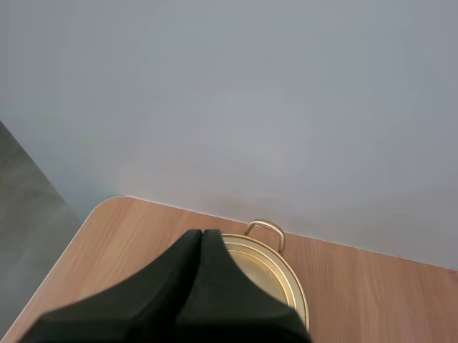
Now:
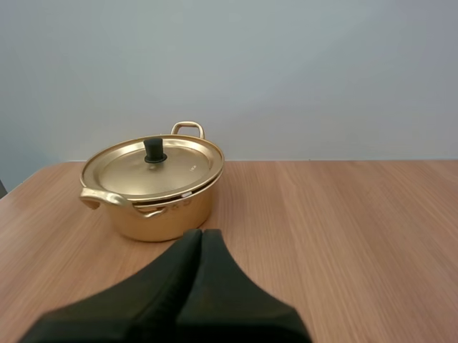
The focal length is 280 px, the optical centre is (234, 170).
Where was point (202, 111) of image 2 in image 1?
[284, 193]
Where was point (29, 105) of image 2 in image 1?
[84, 148]
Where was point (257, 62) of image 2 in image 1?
[376, 167]
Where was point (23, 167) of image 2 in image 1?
[81, 191]
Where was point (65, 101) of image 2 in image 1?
[123, 152]
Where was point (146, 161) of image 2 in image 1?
hidden
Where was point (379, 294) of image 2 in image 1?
out of view
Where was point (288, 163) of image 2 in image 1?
[372, 257]
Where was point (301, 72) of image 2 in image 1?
[434, 187]
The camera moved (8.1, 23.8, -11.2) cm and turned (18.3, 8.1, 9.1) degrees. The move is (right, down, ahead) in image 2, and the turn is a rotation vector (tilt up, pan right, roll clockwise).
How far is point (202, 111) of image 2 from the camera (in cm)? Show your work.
Same point in image 1: (284, 193)
Lens distortion: small
Without the rotation = (284, 193) rotated by (-18.3, -8.1, -9.1) degrees = (257, 282)
Disparity in y = 282 − 111 = 171 px
Pixels from centre = 282 − 170 = 112 px
Depth = (focal length × move down − pixels from centre × move ahead) / disparity = (280 × 23.8 − 112 × (-11.2)) / 171 = (6664 − (-1254.4)) / 171 = 7918.4 / 171 = 46.3 cm
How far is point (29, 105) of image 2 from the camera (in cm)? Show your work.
Same point in image 1: (84, 148)
Lens distortion: small
Without the rotation = (84, 148) rotated by (-18.3, -8.1, -9.1) degrees = (26, 272)
Disparity in y = 272 − 105 = 167 px
Pixels from centre = 272 − 170 = 102 px
Depth = (focal length × move down − pixels from centre × move ahead) / disparity = (280 × 23.8 − 102 × (-11.2)) / 167 = (6664 − (-1142.4)) / 167 = 7806.4 / 167 = 46.7 cm
